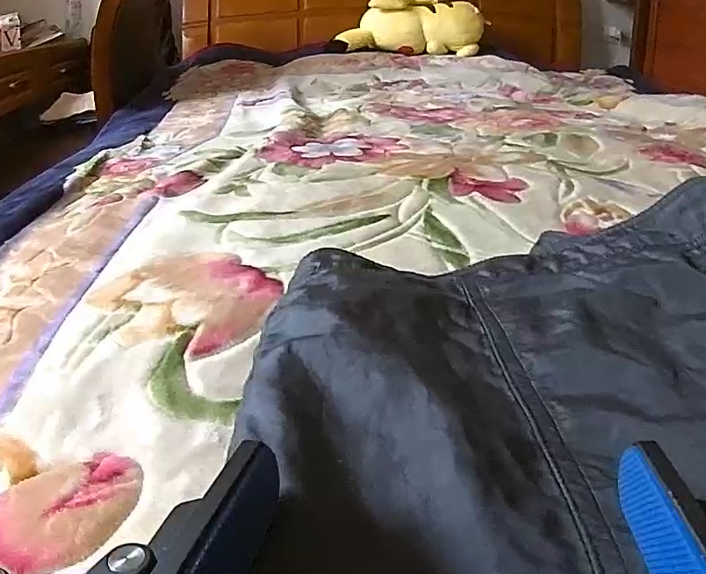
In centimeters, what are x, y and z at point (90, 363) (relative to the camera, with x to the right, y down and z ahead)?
(-16.0, 4.3, 29.6)

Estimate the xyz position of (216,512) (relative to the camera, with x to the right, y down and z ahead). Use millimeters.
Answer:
(-26, 39, 89)

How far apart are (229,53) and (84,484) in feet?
5.03

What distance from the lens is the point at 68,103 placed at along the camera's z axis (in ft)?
4.42

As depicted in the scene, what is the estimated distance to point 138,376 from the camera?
0.931ft

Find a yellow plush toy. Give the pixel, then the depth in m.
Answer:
[416, 24], 1.479 m

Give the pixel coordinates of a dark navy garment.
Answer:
[638,389]

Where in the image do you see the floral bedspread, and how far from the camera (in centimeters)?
[302,180], 58.5 centimeters

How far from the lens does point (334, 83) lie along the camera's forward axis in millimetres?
1292

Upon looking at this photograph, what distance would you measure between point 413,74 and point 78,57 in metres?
1.14

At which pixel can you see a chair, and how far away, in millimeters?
[137,40], 1167 millimeters

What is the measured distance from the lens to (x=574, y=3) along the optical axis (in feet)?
5.57

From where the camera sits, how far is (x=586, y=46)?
5.963 ft

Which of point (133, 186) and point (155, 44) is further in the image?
point (155, 44)

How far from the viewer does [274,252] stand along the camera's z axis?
42.1cm

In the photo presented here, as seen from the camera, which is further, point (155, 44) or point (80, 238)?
point (155, 44)

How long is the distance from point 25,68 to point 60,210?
1.10 meters

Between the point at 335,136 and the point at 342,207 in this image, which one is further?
the point at 335,136

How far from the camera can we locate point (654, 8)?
4.544ft

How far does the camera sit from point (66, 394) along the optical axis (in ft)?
0.88

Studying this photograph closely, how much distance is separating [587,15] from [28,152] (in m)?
1.95
